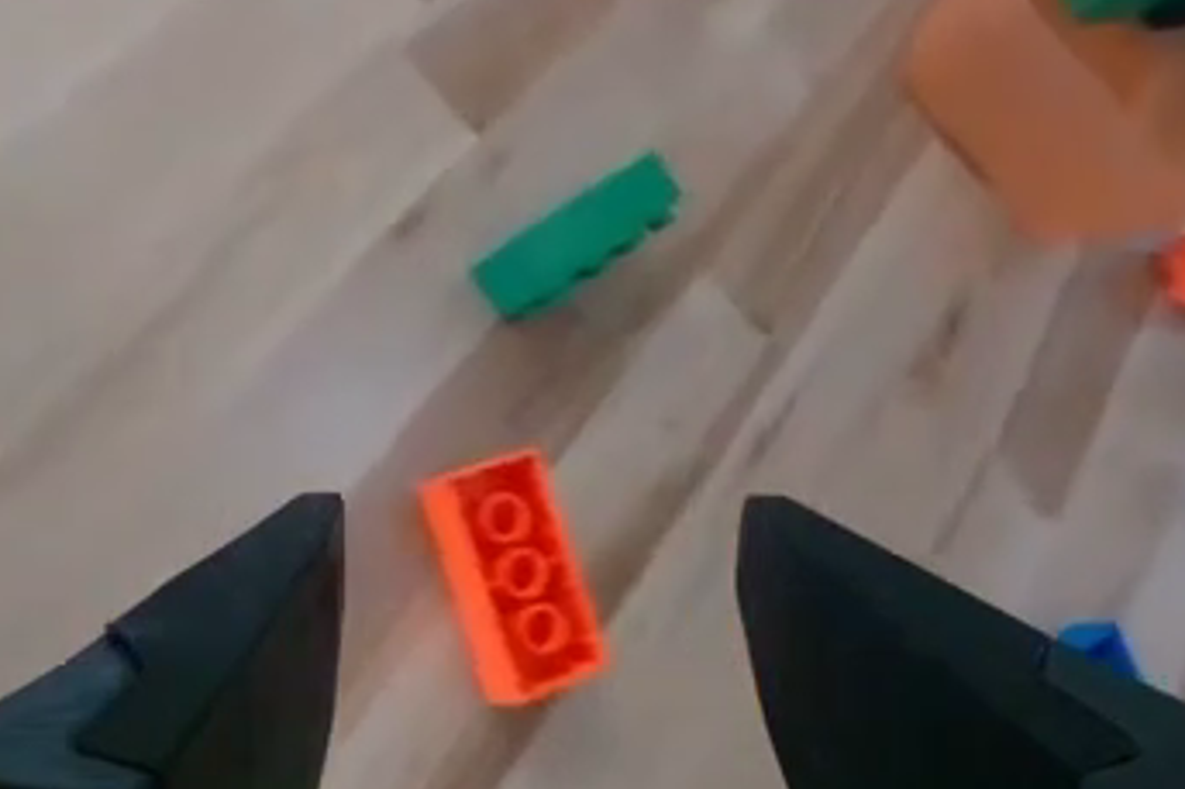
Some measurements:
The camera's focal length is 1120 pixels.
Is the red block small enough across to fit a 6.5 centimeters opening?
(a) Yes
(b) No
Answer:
(a) Yes
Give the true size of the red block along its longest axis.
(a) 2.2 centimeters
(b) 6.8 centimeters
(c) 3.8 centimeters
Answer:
(b) 6.8 centimeters
